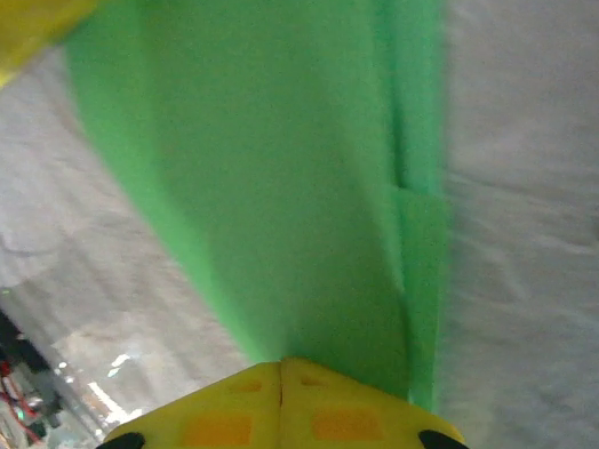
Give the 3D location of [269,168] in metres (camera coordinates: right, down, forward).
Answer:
(-0.005, -0.010, 0.077)

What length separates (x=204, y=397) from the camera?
75mm

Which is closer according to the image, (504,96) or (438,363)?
(504,96)

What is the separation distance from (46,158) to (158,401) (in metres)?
0.097

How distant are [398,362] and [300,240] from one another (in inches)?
1.02

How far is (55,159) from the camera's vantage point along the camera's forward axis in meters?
0.138

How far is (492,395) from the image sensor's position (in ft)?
0.217

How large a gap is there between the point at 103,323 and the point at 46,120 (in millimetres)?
82

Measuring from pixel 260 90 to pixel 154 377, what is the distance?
124mm

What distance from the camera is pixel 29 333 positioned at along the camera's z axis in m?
0.287

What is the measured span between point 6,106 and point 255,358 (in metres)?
0.125

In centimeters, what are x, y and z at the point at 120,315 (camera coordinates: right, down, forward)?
(-6.4, 3.2, 15.6)

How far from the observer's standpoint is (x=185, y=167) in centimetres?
9.3

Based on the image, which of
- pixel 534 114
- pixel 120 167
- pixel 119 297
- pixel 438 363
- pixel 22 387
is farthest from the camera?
pixel 22 387

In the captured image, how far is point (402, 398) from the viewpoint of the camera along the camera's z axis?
0.078 meters

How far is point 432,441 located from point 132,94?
0.086 m

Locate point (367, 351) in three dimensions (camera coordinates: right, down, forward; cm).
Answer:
(1.2, 2.2, 7.8)

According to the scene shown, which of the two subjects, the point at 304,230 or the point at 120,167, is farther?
the point at 120,167

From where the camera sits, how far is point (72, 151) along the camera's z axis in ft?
0.417

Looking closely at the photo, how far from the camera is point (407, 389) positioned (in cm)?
7.5

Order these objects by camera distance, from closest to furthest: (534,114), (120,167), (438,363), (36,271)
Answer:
(534,114) → (438,363) → (120,167) → (36,271)

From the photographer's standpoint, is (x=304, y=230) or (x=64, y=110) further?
(x=64, y=110)

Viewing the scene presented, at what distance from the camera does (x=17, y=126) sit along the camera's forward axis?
14.8cm
